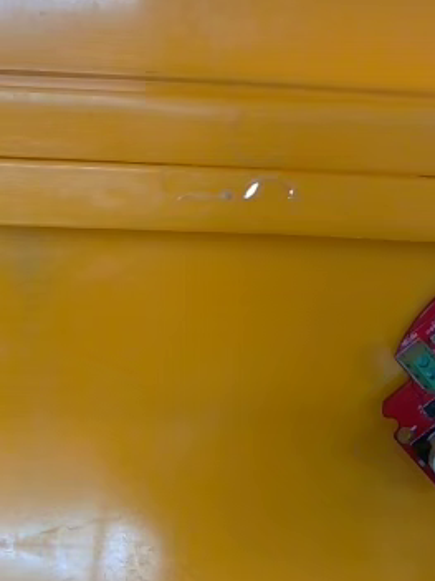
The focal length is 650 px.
Taking 50 cm as the threshold, is point [262, 386] beyond it from the camera? Reply YES or NO. NO
please estimate depth for point [66, 254]
Roughly is fine. 22 cm
Point [152, 548] is how far from the camera? Roughly is fine. 25 cm
